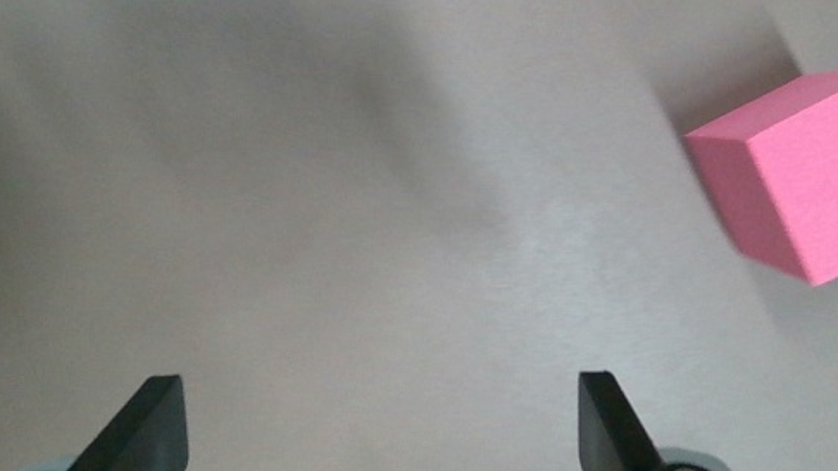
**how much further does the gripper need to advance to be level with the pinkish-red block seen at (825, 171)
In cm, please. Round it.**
7 cm

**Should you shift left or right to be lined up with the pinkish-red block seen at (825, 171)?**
right

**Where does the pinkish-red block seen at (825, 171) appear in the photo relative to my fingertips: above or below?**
above

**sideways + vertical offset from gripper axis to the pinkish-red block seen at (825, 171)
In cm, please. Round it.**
right: 15 cm and up: 4 cm

